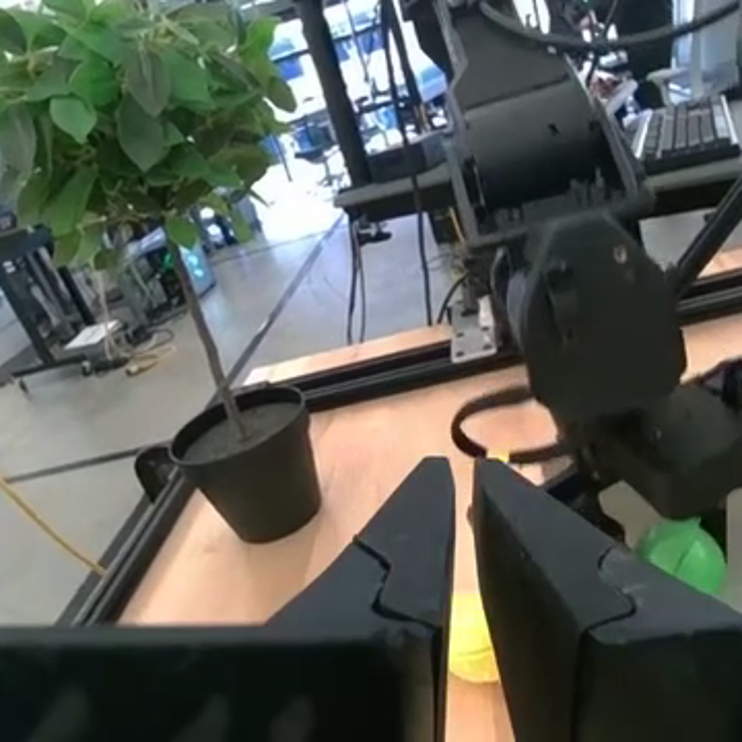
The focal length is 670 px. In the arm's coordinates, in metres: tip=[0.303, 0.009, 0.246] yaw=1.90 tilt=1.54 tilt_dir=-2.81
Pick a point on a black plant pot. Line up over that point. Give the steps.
Black plant pot: at (256, 473)
Spot straight below the gripper: below the picture
Gap right in the picture ≈ -0.179 m
Gap up in the picture ≈ 0.361 m
Picture right, in the arm's axes = (cos(yaw), sin(yaw)) = (cos(1.90), sin(1.90)) = (-0.323, 0.946)
Picture up, in the arm's axes = (-sin(yaw), cos(yaw)) = (-0.946, -0.323)
Move = gap right · picture right + gap up · picture up = -0.179 · (-0.323, 0.946) + 0.361 · (-0.946, -0.323) = (-0.284, -0.286) m
New position = tip + move = (0.303, 0.009) + (-0.284, -0.286) = (0.019, -0.277) m
Length of the move = √((-0.284)² + (-0.286)²) = 0.403 m
Already lined up (within 0.02 m)? 0.403 ≥ 0.02, so no
